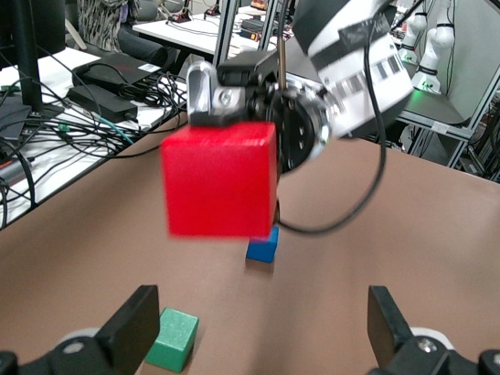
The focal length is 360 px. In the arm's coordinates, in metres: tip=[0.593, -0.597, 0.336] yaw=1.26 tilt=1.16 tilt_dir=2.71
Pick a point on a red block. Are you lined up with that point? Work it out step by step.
Red block: at (220, 178)
Spot straight below the gripper: below the picture
Gap right in the picture ≈ -0.033 m
Gap up in the picture ≈ 0.097 m
Picture right, in the arm's axes = (cos(yaw), sin(yaw)) = (cos(1.26), sin(1.26)) = (0.306, 0.952)
Picture up, in the arm's axes = (-sin(yaw), cos(yaw)) = (-0.952, 0.306)
Move = gap right * picture right + gap up * picture up = -0.033 * (0.306, 0.952) + 0.097 * (-0.952, 0.306) = (-0.102, -0.002) m
Goal = tip + move = (0.593, -0.597) + (-0.102, -0.002) = (0.491, -0.599) m
Length of the move = sqrt((-0.102)^2 + (-0.002)^2) = 0.102 m
Lined up (within 0.02 m)? 0.102 >= 0.02, so no
